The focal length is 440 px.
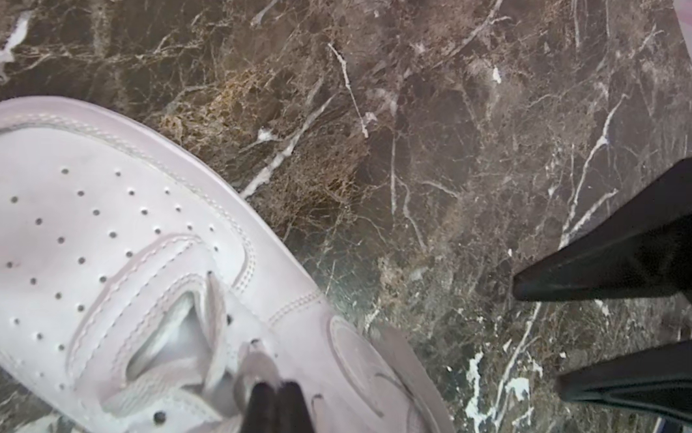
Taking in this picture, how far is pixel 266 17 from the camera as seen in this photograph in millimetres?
215

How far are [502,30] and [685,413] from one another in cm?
24.1

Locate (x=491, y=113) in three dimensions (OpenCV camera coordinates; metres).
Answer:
(0.100, -0.071, 0.328)

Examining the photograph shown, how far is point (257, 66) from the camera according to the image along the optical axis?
214 millimetres

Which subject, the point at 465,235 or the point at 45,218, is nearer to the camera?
the point at 45,218

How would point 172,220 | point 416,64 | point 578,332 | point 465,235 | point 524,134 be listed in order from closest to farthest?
point 172,220, point 416,64, point 465,235, point 524,134, point 578,332

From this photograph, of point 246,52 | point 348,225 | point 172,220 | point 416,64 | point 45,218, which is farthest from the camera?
point 416,64

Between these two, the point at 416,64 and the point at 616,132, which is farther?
the point at 616,132

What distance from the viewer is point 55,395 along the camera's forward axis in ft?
0.428

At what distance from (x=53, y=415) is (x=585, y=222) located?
39.9 centimetres

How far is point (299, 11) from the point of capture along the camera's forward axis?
0.744ft

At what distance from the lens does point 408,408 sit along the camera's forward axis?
176mm

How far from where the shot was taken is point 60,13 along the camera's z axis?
6.20 inches

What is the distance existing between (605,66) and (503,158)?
165 mm

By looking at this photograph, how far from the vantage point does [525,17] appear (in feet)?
1.146

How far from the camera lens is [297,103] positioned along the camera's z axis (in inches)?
9.06

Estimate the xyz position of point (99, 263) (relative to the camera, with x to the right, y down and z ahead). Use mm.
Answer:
(-75, 14, 125)

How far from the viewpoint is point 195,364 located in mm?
132

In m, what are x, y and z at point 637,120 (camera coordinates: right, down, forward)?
(0.270, -0.089, 0.459)

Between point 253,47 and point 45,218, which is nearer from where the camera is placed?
point 45,218

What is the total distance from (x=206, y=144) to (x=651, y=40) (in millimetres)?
477

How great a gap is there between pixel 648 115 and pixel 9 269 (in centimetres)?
53.6

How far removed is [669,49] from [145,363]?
57.4cm
